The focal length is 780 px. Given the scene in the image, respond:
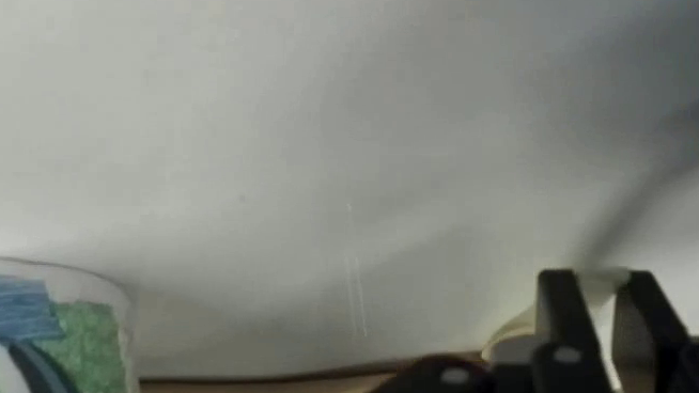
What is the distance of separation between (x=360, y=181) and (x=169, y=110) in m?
0.049

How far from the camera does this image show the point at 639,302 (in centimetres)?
14.4

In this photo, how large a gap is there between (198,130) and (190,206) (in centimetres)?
2.6

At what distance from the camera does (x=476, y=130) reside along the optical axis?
0.189 meters

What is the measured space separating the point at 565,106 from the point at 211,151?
8.4 cm

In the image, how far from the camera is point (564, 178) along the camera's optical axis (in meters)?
0.206

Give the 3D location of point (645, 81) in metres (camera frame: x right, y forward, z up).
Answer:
(0.070, 0.181, 0.027)

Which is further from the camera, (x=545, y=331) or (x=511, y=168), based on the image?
(x=511, y=168)

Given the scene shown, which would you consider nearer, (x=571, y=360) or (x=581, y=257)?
(x=571, y=360)

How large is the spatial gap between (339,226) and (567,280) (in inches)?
2.93

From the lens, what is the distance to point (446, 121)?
0.608 ft

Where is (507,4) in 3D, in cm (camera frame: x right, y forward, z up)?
(3.3, 16.1, 3.9)

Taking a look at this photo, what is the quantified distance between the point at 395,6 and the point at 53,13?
0.064 metres

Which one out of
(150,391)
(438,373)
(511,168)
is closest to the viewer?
(438,373)

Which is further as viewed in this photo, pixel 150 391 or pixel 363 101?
pixel 150 391

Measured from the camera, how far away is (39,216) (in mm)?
198

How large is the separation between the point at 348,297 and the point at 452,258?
0.034m

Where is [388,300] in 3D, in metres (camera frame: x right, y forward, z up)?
(0.012, 0.243, -0.032)

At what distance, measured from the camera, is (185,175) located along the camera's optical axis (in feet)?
0.630

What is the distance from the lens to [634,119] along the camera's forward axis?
191 mm

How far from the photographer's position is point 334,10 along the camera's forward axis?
6.29 inches

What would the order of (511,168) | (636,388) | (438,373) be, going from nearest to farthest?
(438,373) → (636,388) → (511,168)

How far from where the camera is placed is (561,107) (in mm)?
185
